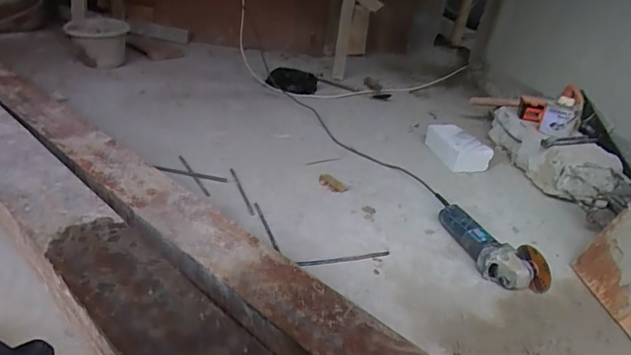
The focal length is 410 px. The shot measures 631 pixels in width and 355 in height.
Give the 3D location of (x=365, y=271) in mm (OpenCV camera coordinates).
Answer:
(100, 189, 818)

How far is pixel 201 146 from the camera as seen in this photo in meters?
1.244

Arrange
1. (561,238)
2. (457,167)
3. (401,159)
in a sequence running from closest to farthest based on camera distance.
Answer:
(561,238) < (457,167) < (401,159)

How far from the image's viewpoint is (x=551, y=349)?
0.710 m

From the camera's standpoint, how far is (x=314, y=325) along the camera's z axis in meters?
0.581

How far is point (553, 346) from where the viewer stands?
71.4cm

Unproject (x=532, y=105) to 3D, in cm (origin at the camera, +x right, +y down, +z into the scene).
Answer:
(68.3, -22.6, 127.7)

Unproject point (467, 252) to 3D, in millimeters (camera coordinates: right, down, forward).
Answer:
(329, 162, 876)

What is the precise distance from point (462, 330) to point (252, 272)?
381 millimetres

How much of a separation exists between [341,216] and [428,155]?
20.64 inches

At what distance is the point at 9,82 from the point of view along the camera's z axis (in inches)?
44.33

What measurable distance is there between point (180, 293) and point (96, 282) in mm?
110

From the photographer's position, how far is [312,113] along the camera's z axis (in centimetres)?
143.9

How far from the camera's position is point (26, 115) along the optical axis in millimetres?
1007

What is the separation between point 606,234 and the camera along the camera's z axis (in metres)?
0.837

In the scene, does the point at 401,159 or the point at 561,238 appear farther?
the point at 401,159

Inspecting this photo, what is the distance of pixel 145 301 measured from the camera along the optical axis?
0.520 m

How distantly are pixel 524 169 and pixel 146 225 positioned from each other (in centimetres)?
109.6

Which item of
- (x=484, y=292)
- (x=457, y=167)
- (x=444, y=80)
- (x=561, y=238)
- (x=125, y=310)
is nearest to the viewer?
(x=125, y=310)

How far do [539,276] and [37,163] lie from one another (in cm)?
97.9

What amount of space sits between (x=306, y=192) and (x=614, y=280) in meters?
0.690

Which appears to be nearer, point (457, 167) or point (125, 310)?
point (125, 310)
